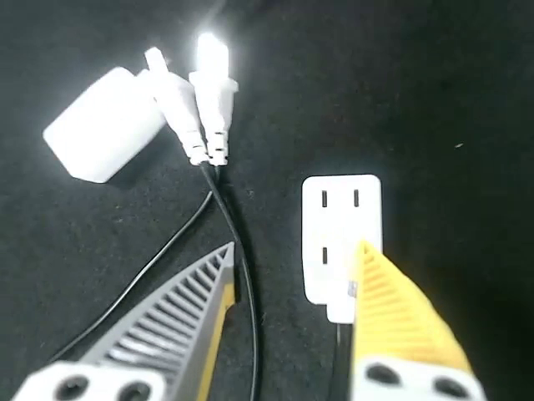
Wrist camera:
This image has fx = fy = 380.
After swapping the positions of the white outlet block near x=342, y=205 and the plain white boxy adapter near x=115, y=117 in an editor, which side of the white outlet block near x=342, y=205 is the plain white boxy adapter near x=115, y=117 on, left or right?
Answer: right
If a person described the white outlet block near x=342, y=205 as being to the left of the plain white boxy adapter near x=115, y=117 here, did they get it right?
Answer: no
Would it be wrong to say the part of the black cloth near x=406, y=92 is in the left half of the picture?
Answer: yes
